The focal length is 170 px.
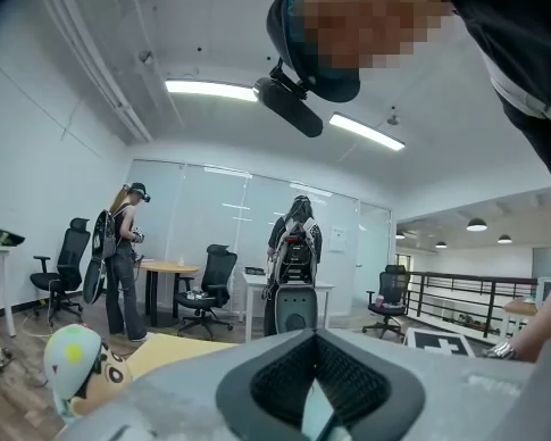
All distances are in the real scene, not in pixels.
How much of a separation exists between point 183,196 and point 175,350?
2537 millimetres

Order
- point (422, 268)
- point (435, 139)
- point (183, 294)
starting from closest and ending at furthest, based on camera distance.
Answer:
point (183, 294) < point (435, 139) < point (422, 268)

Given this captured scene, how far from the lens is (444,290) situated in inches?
81.97

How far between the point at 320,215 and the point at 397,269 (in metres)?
1.512

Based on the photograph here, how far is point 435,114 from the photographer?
1.812 meters

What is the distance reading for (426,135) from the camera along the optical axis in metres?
2.276

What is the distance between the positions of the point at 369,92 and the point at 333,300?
3.376 meters

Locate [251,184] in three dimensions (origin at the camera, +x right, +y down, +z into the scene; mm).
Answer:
(-378, -560, 2720)

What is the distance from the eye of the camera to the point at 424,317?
6.647 feet

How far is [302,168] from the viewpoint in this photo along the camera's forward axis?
288.9cm

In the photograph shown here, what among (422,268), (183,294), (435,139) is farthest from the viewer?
(422,268)

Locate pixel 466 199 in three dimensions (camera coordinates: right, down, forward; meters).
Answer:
(2.726, -0.413, 1.585)

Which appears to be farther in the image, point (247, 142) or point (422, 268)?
point (422, 268)

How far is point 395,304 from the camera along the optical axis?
5.965ft

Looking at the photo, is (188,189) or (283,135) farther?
(283,135)

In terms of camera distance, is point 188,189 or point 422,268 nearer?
point 188,189

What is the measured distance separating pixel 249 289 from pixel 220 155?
2172 millimetres

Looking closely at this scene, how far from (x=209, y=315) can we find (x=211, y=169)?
2.110 m

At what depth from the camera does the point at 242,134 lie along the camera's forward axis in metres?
2.826

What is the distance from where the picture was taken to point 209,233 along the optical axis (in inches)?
98.71

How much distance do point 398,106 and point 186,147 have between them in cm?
338.9

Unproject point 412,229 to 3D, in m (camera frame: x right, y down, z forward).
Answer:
(4.202, 0.171, 4.256)

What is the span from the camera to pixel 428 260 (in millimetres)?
3981
